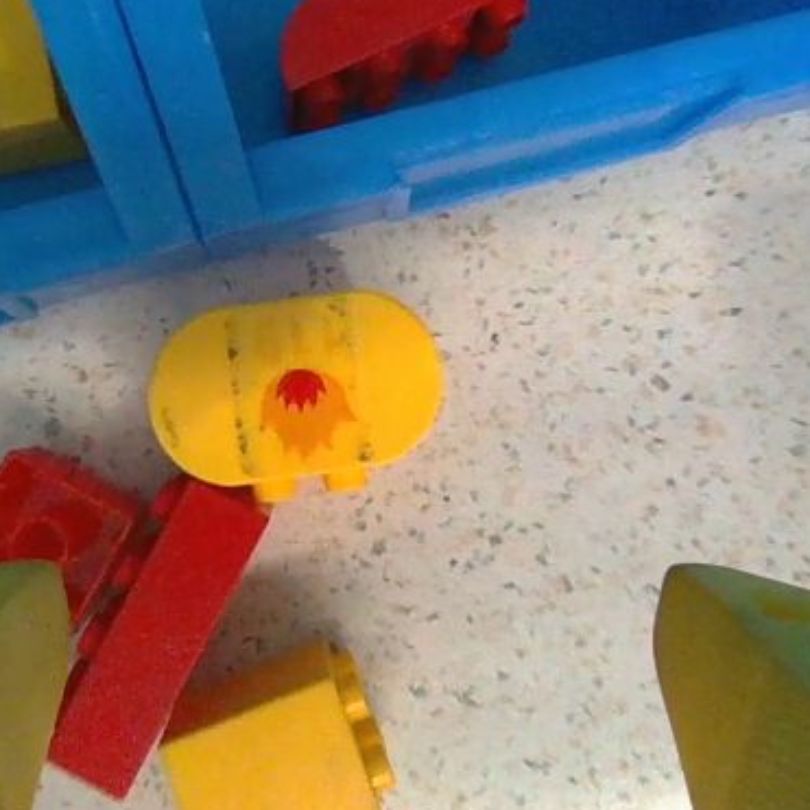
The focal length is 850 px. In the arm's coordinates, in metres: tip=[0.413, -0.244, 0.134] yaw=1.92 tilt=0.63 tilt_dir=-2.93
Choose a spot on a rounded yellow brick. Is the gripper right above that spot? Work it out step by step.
Rounded yellow brick: at (293, 394)
Where the gripper would land: (313, 509)
Gap right in the picture ≈ -0.005 m
Gap up in the picture ≈ 0.027 m
Picture right, in the arm's axes = (cos(yaw), sin(yaw)) = (cos(1.92), sin(1.92)) = (-0.342, 0.940)
Picture up, in the arm's axes = (-sin(yaw), cos(yaw)) = (-0.940, -0.342)
Move = gap right · picture right + gap up · picture up = -0.005 · (-0.342, 0.940) + 0.027 · (-0.940, -0.342) = (-0.024, -0.014) m
New position = tip + move = (0.413, -0.244) + (-0.024, -0.014) = (0.389, -0.258) m
Length of the move = √((-0.024)² + (-0.014)²) = 0.028 m
Lined up (within 0.02 m)? 0.028 ≥ 0.02, so no
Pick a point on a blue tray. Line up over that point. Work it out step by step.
Blue tray: at (566, 127)
Where the gripper would land: (313, 509)
Gap right in the picture ≈ 0.047 m
Gap up in the picture ≈ 0.079 m
Picture right, in the arm's axes = (cos(yaw), sin(yaw)) = (cos(1.92), sin(1.92)) = (-0.342, 0.940)
Picture up, in the arm's axes = (-sin(yaw), cos(yaw)) = (-0.940, -0.342)
Move = gap right · picture right + gap up · picture up = 0.047 · (-0.342, 0.940) + 0.079 · (-0.940, -0.342) = (-0.090, 0.017) m
New position = tip + move = (0.413, -0.244) + (-0.090, 0.017) = (0.323, -0.227) m
Length of the move = √((-0.090)² + 0.017²) = 0.092 m
Lined up to begin with (within 0.02 m)? 0.092 ≥ 0.02, so no
